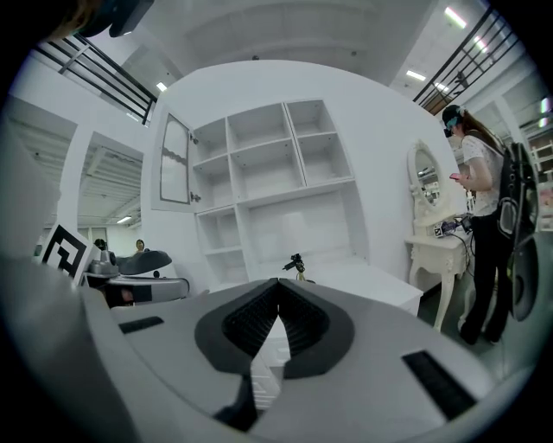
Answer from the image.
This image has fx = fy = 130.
The distance between the camera and the surface at <382, 147> comes out to 115.2 centimeters.
Along the camera's viewing axis, the surface at <302, 133> is 124.6 centimeters out.
The distance between the camera and the surface at <352, 262> comes out to 100.2 centimeters.
The actual distance between the surface at <200, 176> and the surface at <352, 262> is close to 158.7 centimeters.
